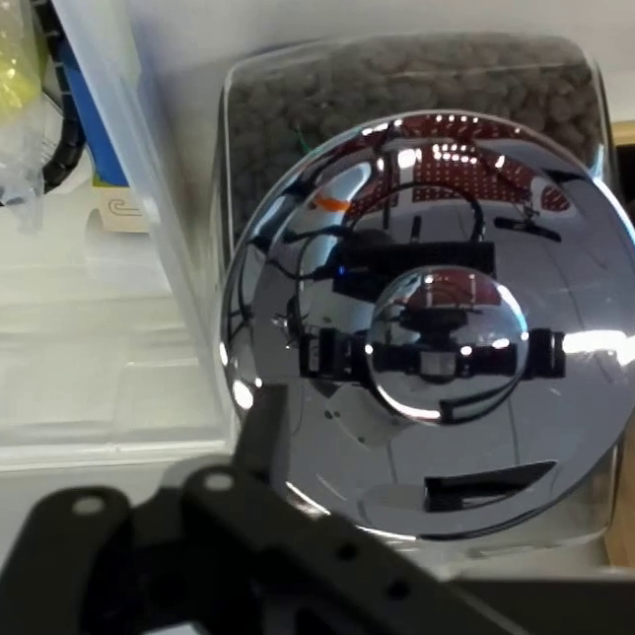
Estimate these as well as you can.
How wide does the round knob measure (centimetres)? Digits only.
4.6
Looking at this photo, what's the depth of the round knob (centimetres)? Digits only.
20.4
